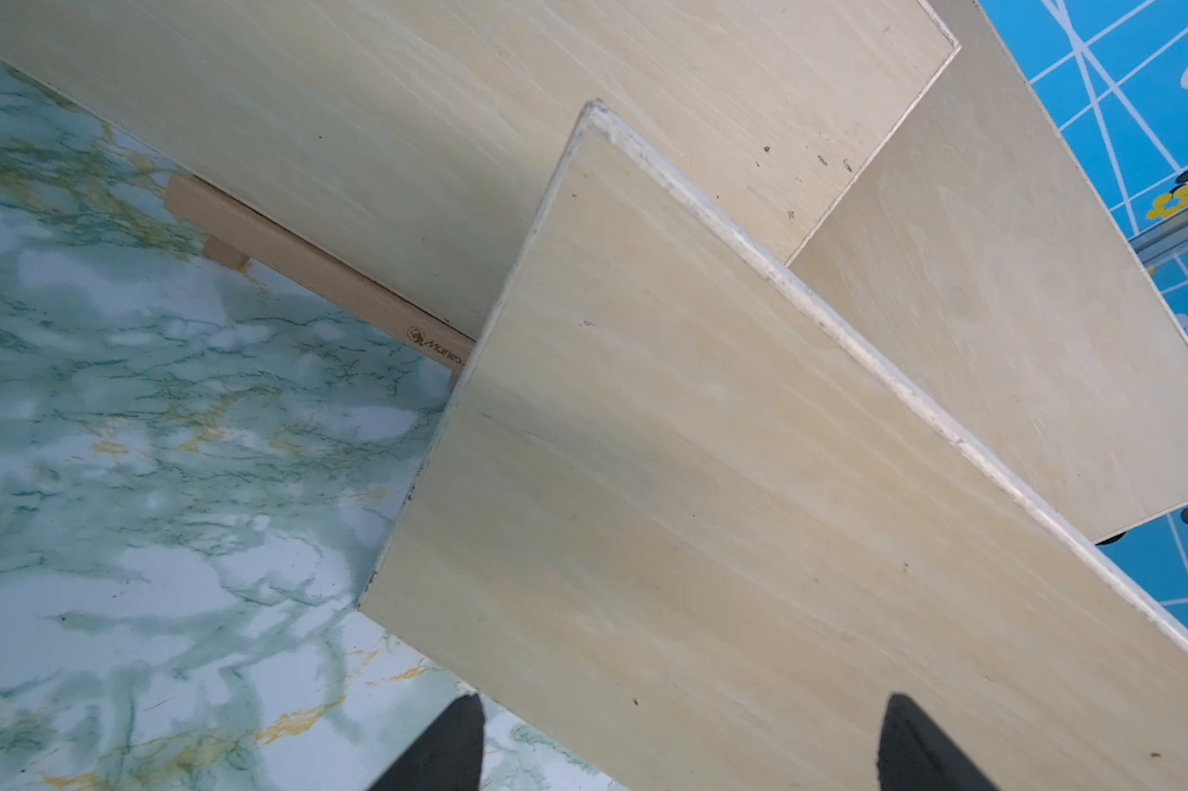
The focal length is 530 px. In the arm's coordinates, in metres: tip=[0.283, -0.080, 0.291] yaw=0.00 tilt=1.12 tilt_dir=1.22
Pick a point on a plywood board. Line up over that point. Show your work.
Plywood board: pixel (710, 513)
Going straight down, the gripper lands at: (378, 752)
Error right in the image ≈ 0.053 m
Error up in the image ≈ 0.068 m
Image right, in the arm's axes = (cos(yaw), sin(yaw)) = (cos(0.00), sin(0.00)) = (1.000, 0.000)
Image up, in the arm's axes = (-sin(yaw), cos(yaw)) = (0.000, 1.000)
Move = error right × image right + error up × image up = 0.053 × (1.000, 0.000) + 0.068 × (0.000, 1.000) = (0.053, 0.068) m
Goal = tip + move = (0.283, -0.080) + (0.053, 0.068) = (0.336, -0.012) m
Distance to move = √(0.053² + 0.068²) = 0.086 m
Lined up already (within 0.02 m)? 0.086 ≥ 0.02, so no
